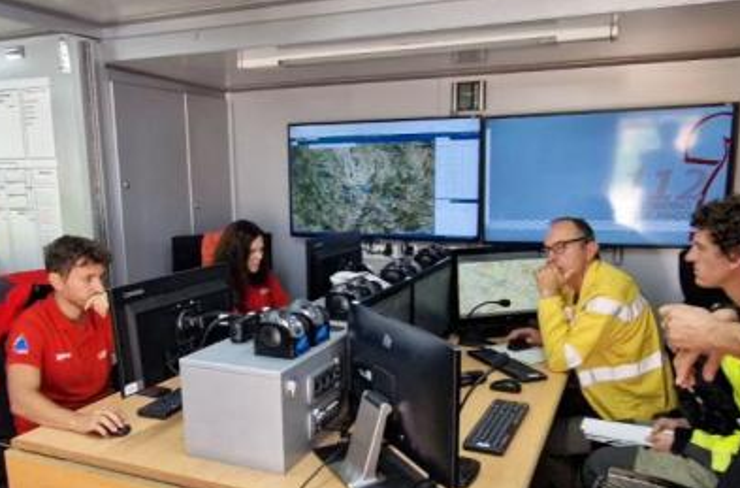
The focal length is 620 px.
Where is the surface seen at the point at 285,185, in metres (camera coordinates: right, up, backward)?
(-0.65, 0.43, -4.75)

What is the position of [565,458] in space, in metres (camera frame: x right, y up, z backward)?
(0.83, -0.92, -2.64)

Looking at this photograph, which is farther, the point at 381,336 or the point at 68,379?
the point at 68,379

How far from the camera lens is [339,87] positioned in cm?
451

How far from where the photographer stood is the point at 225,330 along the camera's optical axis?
7.41 ft

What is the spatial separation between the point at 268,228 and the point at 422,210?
4.18 feet

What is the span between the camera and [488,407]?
205 cm

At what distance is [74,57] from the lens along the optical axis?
3525 millimetres

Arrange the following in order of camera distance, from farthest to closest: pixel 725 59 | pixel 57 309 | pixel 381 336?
pixel 725 59 → pixel 57 309 → pixel 381 336

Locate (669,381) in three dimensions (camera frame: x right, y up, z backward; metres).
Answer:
(1.14, -0.54, -2.43)

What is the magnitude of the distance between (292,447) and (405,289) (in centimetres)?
84

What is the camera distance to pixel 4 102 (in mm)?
3718

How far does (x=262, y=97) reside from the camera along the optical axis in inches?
187

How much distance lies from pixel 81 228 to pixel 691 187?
3.54m

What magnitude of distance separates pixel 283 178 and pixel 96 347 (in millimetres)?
2636

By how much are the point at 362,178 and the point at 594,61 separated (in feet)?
5.33

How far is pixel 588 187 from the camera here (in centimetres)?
390

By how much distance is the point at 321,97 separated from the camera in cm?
456

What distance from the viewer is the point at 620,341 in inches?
93.4

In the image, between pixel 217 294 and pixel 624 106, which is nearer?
pixel 217 294

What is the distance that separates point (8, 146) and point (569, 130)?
3420 mm

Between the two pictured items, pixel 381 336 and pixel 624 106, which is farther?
pixel 624 106

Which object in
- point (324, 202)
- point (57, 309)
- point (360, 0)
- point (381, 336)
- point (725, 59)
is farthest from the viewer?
point (324, 202)
